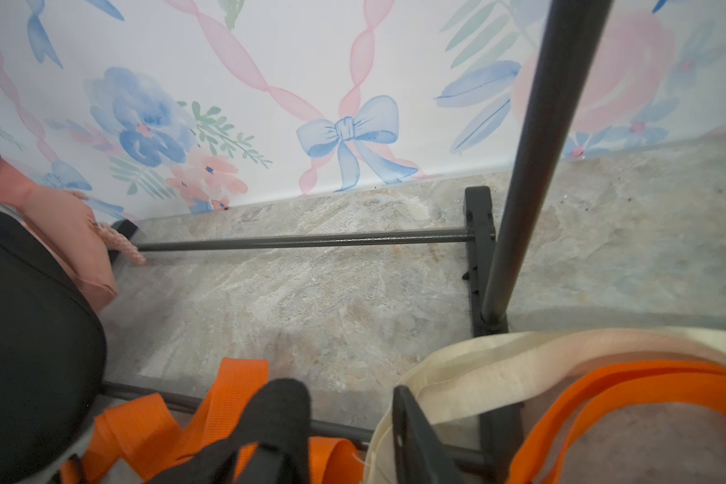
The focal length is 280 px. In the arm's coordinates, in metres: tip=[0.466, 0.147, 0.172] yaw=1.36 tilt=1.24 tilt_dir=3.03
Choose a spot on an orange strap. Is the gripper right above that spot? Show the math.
Orange strap: pixel (650, 382)
Going straight down, the gripper lands at: (412, 470)
Gap right in the picture: about 0.167 m
Gap up in the picture: about 0.039 m
Picture right, in the arm's axes = (cos(yaw), sin(yaw)) = (cos(1.36), sin(1.36)) = (0.209, 0.978)
Picture up, in the arm's axes = (-sin(yaw), cos(yaw)) = (-0.978, 0.209)
Move = gap right * picture right + gap up * picture up = 0.167 * (0.209, 0.978) + 0.039 * (-0.978, 0.209) = (-0.003, 0.171) m
Goal = tip + move = (0.466, 0.147) + (-0.003, 0.171) = (0.463, 0.318) m
Distance to move = sqrt((-0.003)^2 + 0.171^2) = 0.171 m
Lined up (within 0.02 m)? 0.171 >= 0.02, so no
